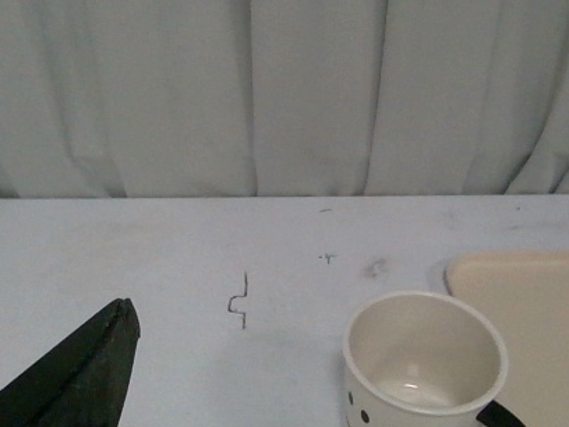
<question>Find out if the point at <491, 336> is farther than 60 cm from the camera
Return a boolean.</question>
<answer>false</answer>
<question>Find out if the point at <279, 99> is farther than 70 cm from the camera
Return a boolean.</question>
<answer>false</answer>
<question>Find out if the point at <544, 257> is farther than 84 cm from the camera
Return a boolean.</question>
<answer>false</answer>
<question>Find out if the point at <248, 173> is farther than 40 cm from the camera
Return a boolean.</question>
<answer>true</answer>
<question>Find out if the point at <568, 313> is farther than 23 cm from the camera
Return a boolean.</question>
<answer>true</answer>
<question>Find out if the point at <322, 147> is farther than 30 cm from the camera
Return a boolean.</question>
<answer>true</answer>
